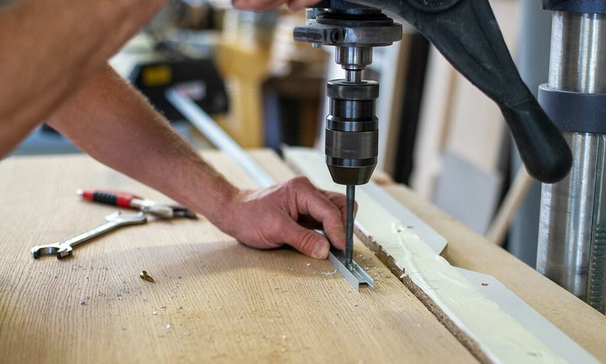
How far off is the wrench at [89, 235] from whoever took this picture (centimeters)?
About 98.6cm from the camera.
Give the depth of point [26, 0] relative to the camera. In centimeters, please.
Its depth is about 71.7cm.
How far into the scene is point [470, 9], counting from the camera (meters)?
0.784m or so.
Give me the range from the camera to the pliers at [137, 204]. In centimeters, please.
Somewhere near 106.7cm.
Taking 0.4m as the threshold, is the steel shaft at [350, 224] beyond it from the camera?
Yes
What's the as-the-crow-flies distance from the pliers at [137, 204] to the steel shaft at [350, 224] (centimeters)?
My estimate is 27.1cm.
